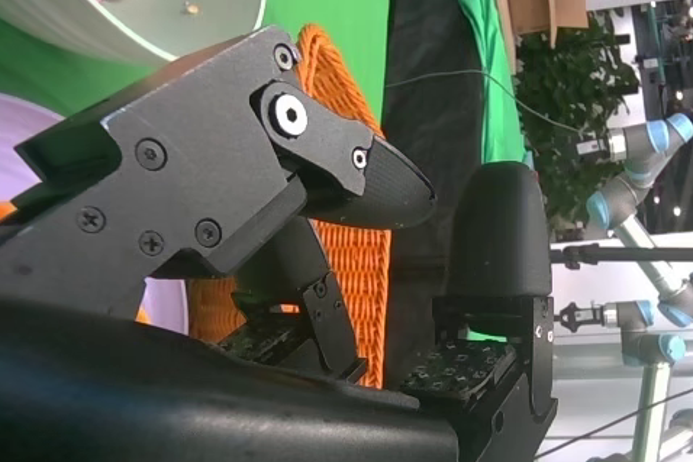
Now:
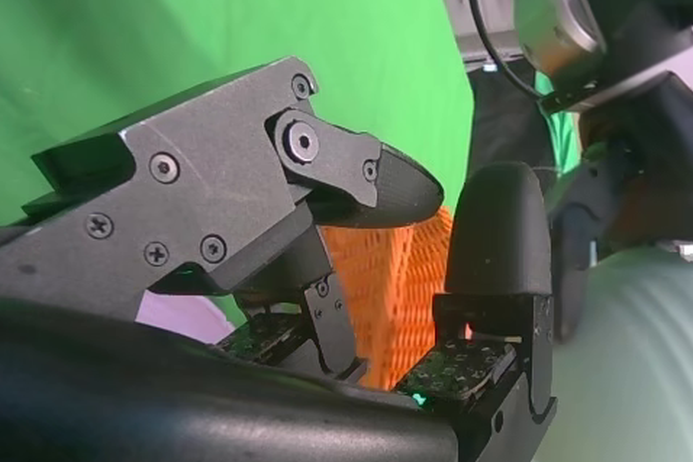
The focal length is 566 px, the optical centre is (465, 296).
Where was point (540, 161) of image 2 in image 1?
[467, 64]
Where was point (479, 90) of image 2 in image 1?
out of view
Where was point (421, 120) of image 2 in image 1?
[328, 6]
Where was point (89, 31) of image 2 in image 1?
out of view
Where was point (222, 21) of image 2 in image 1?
out of view
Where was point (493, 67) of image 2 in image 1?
out of view
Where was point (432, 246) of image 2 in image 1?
hidden
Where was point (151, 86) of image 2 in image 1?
out of view
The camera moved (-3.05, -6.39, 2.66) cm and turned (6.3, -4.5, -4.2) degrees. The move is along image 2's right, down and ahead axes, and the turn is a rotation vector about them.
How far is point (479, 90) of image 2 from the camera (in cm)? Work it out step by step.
Match in image 1: out of view, so can't triangulate
Depth ≈ 131.0 cm
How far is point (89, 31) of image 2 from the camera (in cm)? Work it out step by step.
Match in image 1: out of view, so can't triangulate
Depth ≈ 25.4 cm
